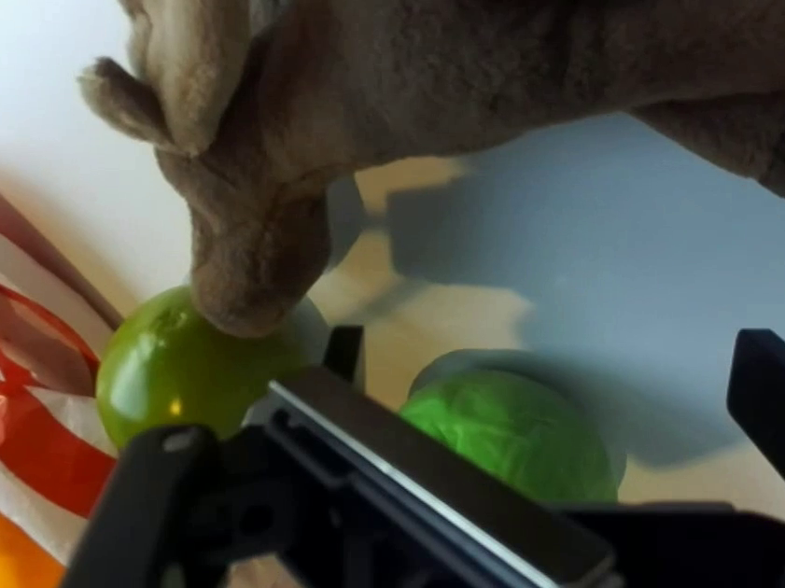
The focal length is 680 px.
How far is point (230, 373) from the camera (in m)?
0.212
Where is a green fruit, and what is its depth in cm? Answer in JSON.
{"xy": [183, 374], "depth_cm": 20.7}
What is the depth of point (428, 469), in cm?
9.1
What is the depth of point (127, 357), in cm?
21.0
